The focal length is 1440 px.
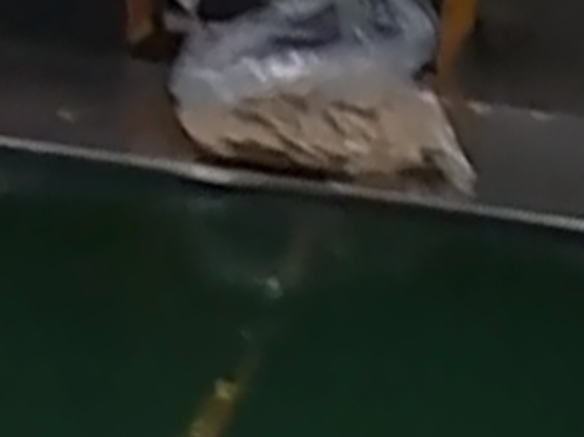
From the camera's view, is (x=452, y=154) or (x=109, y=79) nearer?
(x=452, y=154)

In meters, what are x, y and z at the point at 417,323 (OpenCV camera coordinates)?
(0.120, 0.100, 1.376)

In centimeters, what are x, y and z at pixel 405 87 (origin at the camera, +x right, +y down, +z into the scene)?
(11.4, -13.2, 145.3)

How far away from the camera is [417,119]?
1399 mm

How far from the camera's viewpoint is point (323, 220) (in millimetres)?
1397

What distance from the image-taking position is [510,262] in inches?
53.44

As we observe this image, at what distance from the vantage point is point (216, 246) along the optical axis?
140.8 centimetres

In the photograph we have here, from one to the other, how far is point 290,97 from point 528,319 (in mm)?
317

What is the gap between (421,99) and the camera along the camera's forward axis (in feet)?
4.789

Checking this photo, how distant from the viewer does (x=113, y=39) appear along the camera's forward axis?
171.6 cm

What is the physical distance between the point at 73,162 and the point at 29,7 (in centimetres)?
31.6

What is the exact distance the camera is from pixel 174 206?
4.699 feet

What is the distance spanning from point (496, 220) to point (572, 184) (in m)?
0.150

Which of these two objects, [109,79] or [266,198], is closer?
[266,198]

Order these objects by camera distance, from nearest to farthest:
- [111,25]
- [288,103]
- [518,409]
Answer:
[518,409] → [288,103] → [111,25]

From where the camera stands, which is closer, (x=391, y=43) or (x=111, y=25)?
(x=391, y=43)

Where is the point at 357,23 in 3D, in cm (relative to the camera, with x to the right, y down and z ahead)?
(6.7, -20.1, 148.4)

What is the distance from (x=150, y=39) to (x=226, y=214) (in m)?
0.395

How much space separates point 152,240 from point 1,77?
1.509 ft

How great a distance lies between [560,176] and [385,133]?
0.213 metres

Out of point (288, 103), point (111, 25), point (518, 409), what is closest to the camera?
point (518, 409)

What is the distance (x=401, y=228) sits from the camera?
1.386 m

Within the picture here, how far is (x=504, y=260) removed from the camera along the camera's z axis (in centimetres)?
135.8
